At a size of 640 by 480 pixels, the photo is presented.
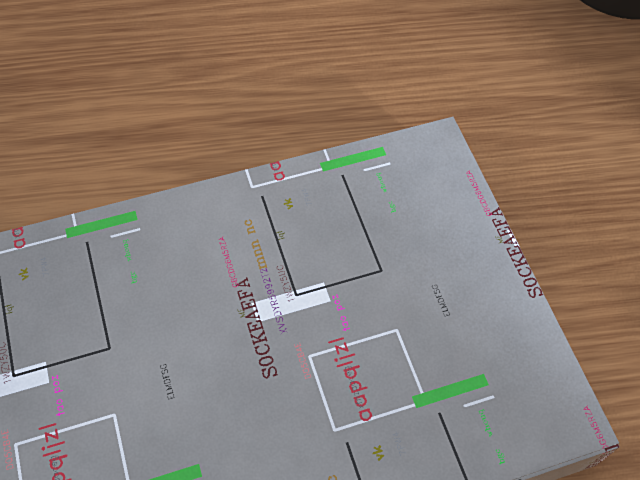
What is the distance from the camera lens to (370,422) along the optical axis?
24.7 centimetres

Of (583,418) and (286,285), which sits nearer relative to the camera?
(583,418)

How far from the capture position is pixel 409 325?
0.861 ft

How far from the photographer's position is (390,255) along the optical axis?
275 mm

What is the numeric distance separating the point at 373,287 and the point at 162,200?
0.081 metres

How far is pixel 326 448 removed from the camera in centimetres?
24.2

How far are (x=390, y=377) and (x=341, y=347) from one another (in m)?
0.018

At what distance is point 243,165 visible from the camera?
321 mm

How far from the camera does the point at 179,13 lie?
1.184 ft

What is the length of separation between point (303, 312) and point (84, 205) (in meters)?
0.104

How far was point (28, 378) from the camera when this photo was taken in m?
0.251

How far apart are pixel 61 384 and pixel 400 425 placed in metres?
0.106

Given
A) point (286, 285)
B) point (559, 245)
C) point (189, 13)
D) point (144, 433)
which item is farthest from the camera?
point (189, 13)

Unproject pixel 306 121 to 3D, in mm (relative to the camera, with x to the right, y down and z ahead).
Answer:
(-6, -49, 333)

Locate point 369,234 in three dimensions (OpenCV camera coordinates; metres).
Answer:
(0.017, -0.002, 0.279)

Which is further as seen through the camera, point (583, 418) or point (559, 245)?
point (559, 245)

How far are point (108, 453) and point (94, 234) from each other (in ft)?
0.251

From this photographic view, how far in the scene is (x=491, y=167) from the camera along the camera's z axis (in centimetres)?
32.3

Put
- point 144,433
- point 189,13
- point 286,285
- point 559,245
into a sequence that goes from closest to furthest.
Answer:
point 144,433 < point 286,285 < point 559,245 < point 189,13

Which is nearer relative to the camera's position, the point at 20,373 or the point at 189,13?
the point at 20,373

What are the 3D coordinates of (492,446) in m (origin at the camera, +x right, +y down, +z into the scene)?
(0.052, 0.062, 0.244)

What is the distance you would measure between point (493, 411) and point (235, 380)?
8.1 centimetres

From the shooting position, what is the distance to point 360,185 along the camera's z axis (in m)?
0.289
